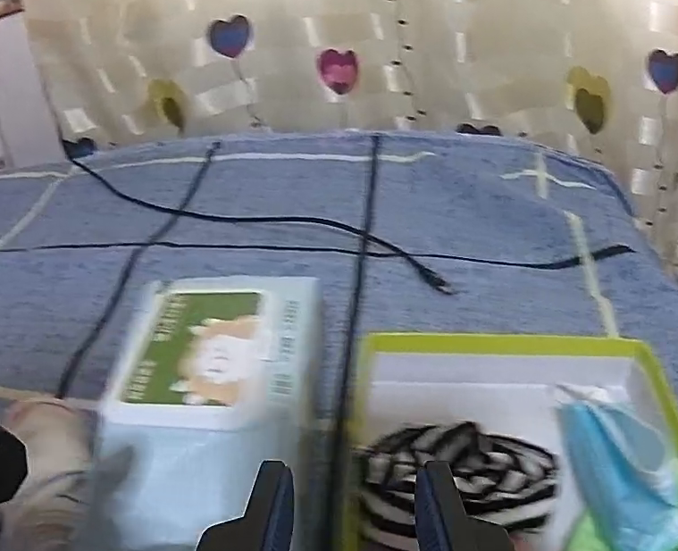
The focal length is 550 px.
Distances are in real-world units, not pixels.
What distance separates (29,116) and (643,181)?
0.779 meters

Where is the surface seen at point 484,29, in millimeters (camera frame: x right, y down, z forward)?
(139, -244, 488)

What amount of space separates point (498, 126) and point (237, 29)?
286 millimetres

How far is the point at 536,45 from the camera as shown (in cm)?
50.9

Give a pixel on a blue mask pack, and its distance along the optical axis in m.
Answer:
(621,475), 0.186 m

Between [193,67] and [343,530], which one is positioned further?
[193,67]

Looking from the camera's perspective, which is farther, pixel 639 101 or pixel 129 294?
pixel 639 101

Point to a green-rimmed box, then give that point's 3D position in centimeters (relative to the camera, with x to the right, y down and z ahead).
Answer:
(531, 359), at (10.0, 4.2, 27.0)

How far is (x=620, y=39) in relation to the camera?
1.527 ft

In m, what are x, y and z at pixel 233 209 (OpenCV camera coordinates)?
(-0.089, -0.057, 0.459)

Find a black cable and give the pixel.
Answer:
(342,221)

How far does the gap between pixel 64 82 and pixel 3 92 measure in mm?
183

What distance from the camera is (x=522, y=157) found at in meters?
0.489

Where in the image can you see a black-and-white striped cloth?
(460, 466)

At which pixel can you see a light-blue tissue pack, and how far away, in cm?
(210, 404), 19.0 cm

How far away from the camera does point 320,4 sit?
51.3 cm

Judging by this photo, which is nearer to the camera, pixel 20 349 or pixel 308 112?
pixel 20 349

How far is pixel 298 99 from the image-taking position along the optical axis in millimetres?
558

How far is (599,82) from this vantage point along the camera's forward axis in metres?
0.513

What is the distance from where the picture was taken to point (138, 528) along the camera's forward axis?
0.176 meters

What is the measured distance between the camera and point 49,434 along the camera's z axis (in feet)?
0.687

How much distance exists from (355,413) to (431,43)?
42.5 centimetres
